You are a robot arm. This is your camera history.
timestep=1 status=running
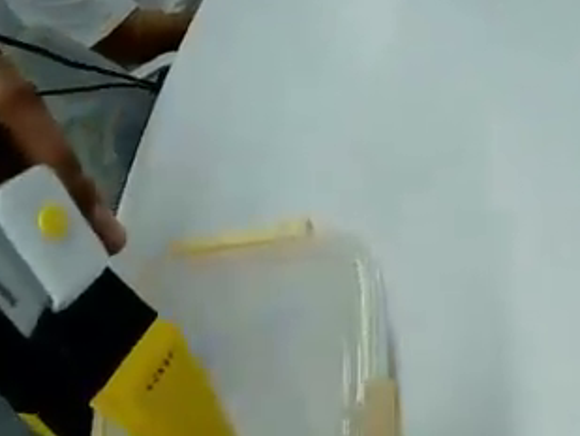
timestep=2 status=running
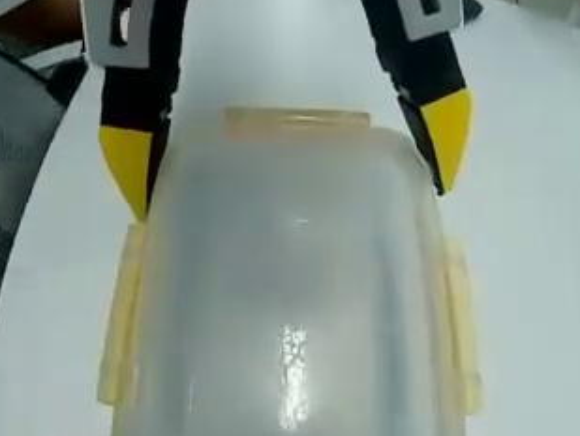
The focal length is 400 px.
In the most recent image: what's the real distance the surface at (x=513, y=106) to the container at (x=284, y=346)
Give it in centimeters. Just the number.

29.6

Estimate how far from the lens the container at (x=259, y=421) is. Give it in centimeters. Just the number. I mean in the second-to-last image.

18.5

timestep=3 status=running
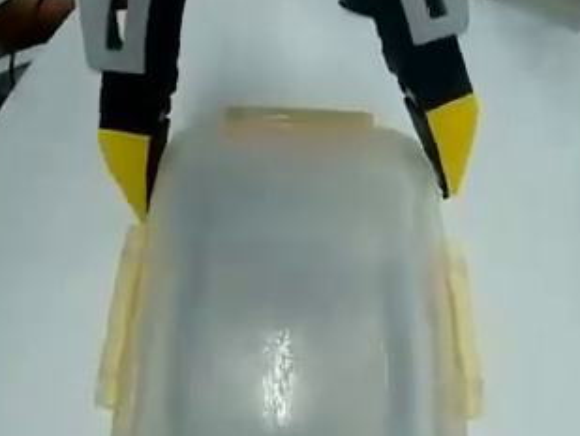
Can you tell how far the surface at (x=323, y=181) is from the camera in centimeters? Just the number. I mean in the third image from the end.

25.6

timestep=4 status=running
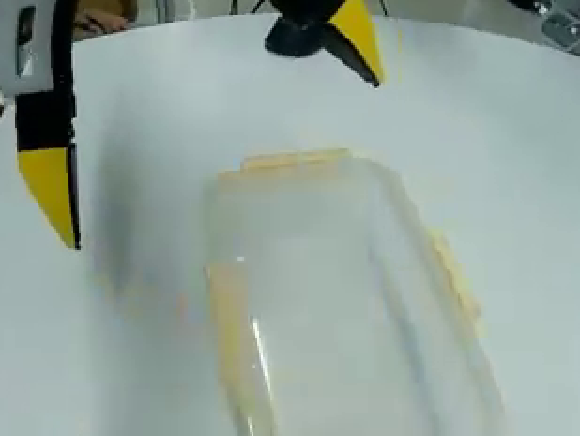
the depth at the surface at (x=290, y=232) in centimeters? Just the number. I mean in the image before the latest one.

17.0

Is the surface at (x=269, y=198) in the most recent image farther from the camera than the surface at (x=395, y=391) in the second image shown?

Yes.

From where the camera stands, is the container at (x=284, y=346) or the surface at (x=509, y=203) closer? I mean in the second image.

container at (x=284, y=346)

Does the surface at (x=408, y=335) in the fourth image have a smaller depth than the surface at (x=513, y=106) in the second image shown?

Yes.

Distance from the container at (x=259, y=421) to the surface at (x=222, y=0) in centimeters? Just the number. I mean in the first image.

53.2

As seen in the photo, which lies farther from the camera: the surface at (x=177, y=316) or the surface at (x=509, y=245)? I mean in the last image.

surface at (x=509, y=245)

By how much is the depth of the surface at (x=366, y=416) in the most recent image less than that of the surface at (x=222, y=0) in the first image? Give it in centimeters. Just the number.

29.9

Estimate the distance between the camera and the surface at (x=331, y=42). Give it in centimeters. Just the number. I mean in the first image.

34.5

